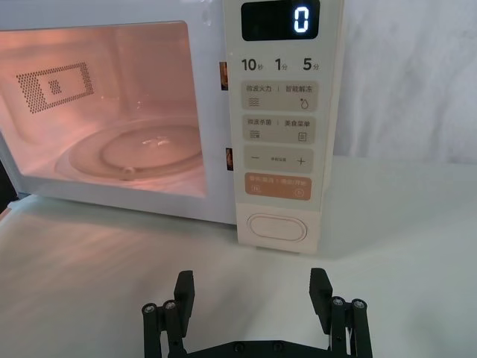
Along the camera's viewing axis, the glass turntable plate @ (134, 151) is 17 inches out.
